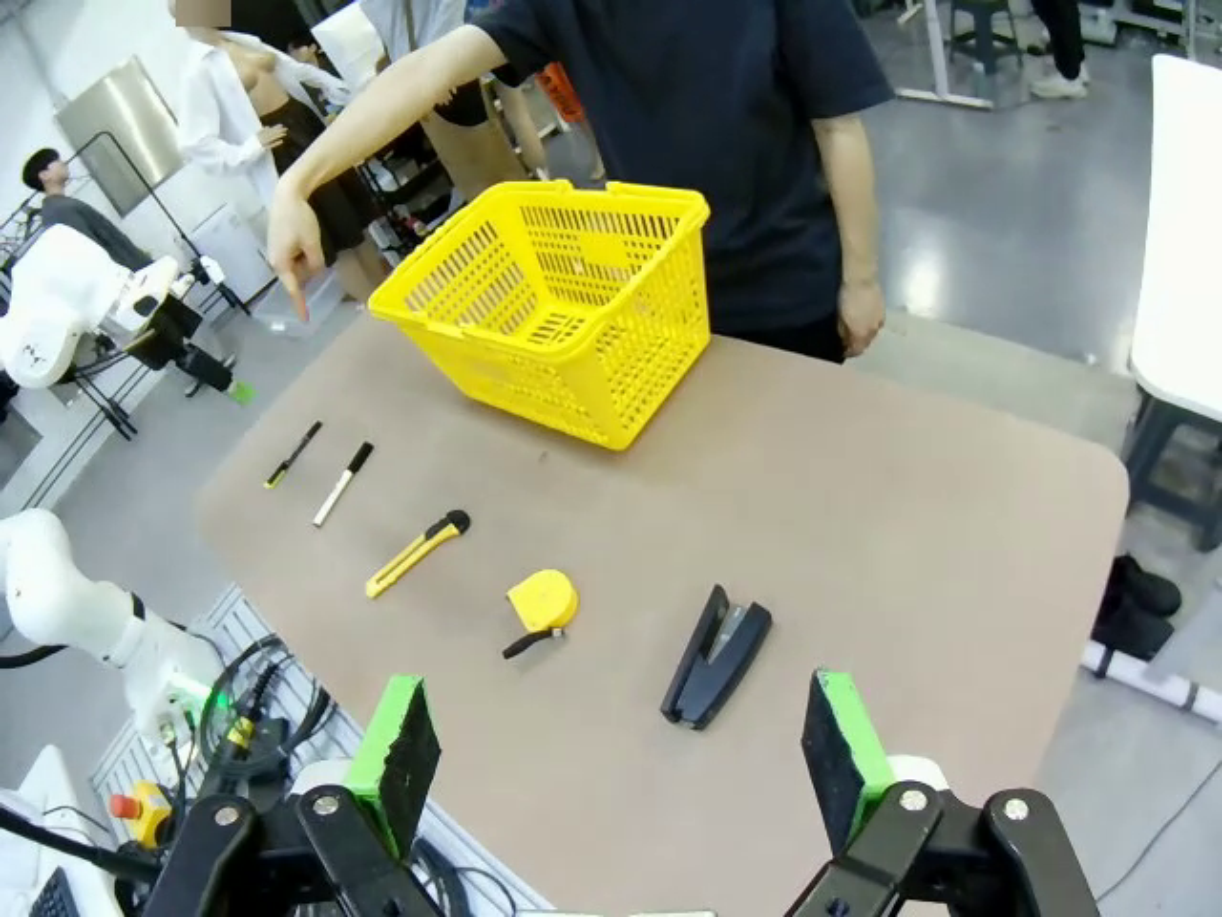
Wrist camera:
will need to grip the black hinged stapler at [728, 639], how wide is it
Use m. 0.051 metres.
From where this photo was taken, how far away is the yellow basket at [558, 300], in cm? 94.2 centimetres.
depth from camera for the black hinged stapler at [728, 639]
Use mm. 560 millimetres.
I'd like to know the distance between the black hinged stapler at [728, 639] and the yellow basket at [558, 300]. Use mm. 566 millimetres.
